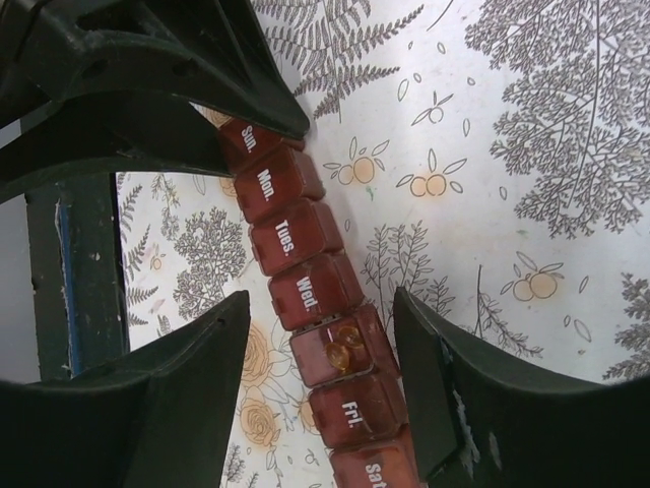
* **point-to-point distance the surface at (171, 326)–the surface at (485, 31) (millimetres):** 246
* **the surface at (23, 39) camera depth (millimetres):** 96
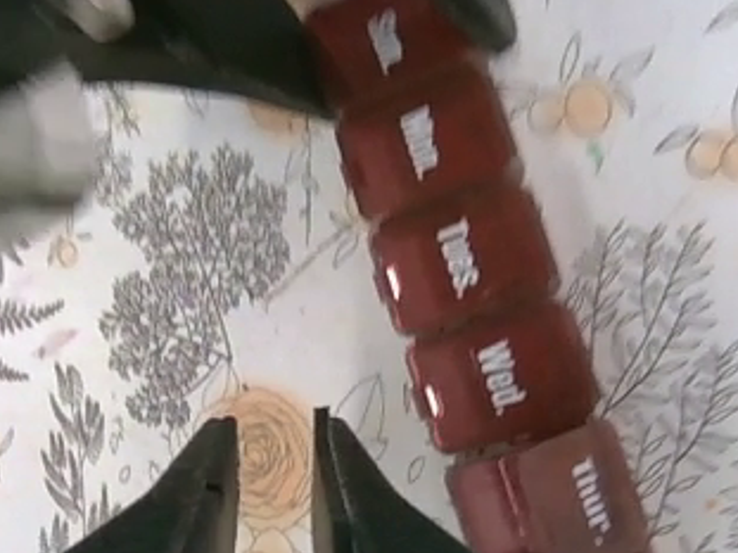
* **point-to-point distance the surface at (264, 547)–the surface at (347, 110) (millimetres):** 123
* **the surface at (347, 110) camera depth (millimetres):** 228
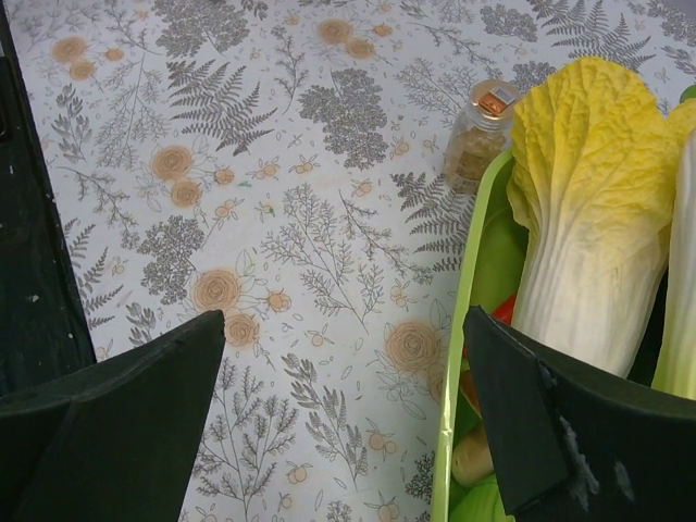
* **point-to-point distance the surface at (334, 442)–the surface at (65, 328) (millimetres):** 245
* **the surface at (202, 40) camera depth (millimetres):** 482
